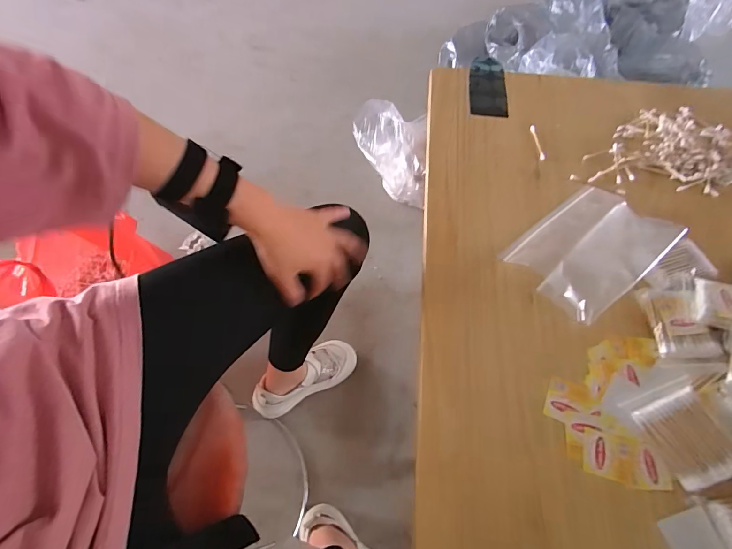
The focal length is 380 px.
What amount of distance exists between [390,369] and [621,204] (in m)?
0.638

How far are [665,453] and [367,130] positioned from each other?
3.442ft

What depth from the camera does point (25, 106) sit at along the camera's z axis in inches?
10.25

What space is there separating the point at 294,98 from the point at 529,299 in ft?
4.722

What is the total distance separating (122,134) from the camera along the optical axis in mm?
298

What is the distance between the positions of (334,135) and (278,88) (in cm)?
40.1

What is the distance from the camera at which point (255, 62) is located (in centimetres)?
167.8

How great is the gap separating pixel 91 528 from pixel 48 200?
0.260m

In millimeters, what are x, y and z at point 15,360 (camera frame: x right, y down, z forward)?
(-278, 68, 300)

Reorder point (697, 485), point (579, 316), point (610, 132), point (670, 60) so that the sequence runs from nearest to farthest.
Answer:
point (697, 485)
point (579, 316)
point (610, 132)
point (670, 60)

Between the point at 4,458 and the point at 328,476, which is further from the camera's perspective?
the point at 328,476

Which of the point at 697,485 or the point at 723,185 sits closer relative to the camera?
the point at 697,485

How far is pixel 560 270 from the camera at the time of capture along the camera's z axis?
0.436 m

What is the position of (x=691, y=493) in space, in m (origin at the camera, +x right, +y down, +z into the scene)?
(0.292, 0.197, 0.339)

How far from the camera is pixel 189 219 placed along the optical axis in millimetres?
410

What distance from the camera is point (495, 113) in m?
0.615

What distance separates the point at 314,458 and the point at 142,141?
77.8cm

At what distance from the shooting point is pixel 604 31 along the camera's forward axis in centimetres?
131.8

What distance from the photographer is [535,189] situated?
53.3cm

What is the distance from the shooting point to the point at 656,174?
538 mm

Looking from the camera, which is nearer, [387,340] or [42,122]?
[42,122]

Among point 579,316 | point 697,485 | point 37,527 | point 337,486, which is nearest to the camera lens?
point 37,527

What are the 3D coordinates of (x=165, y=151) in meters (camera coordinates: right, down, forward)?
(-0.186, -0.114, 0.351)
